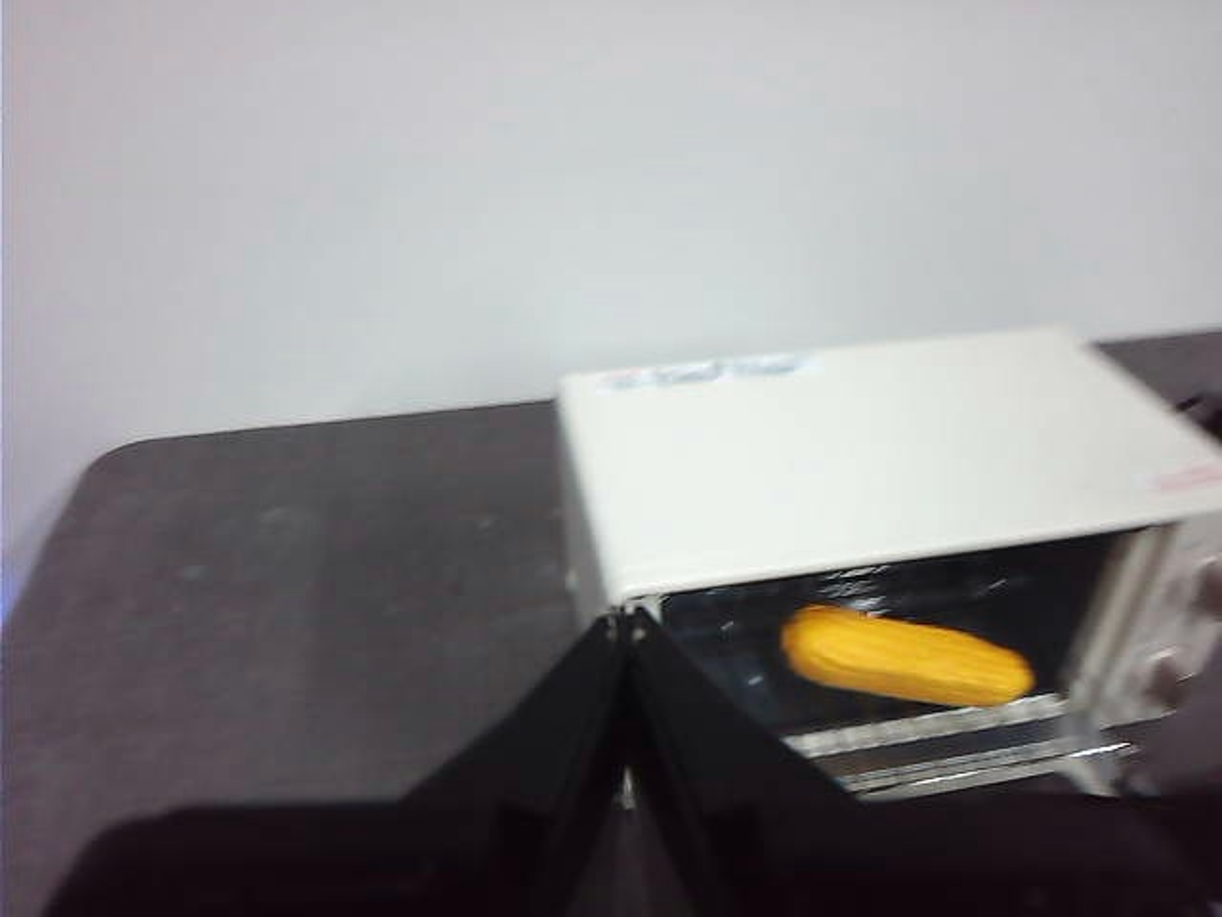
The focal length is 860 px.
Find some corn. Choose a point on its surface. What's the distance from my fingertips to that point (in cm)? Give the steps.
Where the fingertips would meet: pixel (632, 668), depth ≈ 12.3 cm
Corn: pixel (905, 658), depth ≈ 47.7 cm
Ahead = object depth - fingertip depth = 47.7 - 12.3 = 35.4 cm
Right of the fingertips ≈ 15.3 cm
Down from the fingertips ≈ 7.9 cm
Distance = √(ahead² + right² + down²) = √(35.4² + 15.3² + 7.9²) = 39.4 cm
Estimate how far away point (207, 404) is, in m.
0.845
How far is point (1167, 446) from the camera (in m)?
0.483
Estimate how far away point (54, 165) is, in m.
0.705
